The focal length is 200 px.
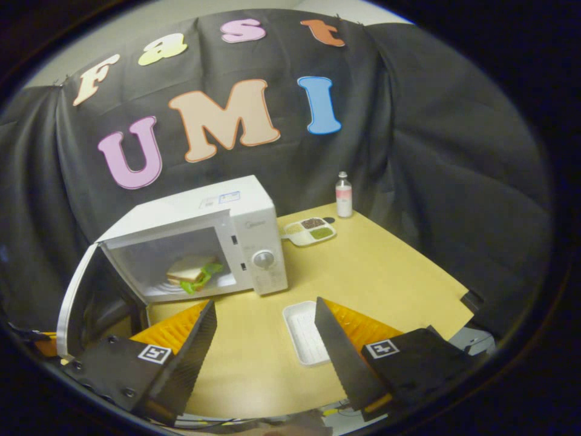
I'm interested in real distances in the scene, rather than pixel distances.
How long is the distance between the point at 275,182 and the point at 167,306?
62.1cm

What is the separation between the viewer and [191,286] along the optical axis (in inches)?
14.96

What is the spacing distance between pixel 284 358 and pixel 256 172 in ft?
2.206

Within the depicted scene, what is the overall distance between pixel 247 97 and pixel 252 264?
625 millimetres

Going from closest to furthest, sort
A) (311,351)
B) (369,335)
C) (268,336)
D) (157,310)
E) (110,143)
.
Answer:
1. (369,335)
2. (311,351)
3. (268,336)
4. (157,310)
5. (110,143)

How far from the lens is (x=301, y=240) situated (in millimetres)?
626

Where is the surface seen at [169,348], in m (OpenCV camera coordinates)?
(-0.053, 0.070, 0.057)

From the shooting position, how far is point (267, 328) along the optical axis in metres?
0.335

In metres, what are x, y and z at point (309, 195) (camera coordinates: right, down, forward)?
(0.083, -0.107, 0.827)

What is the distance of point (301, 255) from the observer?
56.2cm

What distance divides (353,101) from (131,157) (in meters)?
0.938

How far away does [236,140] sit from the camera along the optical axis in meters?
0.629

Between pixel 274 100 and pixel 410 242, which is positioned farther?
pixel 410 242

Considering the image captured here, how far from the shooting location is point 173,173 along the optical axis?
0.611m

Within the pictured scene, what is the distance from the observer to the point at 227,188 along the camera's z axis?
476mm

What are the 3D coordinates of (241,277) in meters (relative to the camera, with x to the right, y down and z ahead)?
(-0.109, 0.155, 0.419)

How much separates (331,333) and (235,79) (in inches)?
31.10

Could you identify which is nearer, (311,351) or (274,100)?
(311,351)

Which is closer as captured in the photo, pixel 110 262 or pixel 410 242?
pixel 110 262

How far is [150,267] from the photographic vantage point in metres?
0.453

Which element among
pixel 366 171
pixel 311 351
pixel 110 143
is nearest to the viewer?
pixel 311 351

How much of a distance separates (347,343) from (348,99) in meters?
0.893

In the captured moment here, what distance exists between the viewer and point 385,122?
0.722 meters
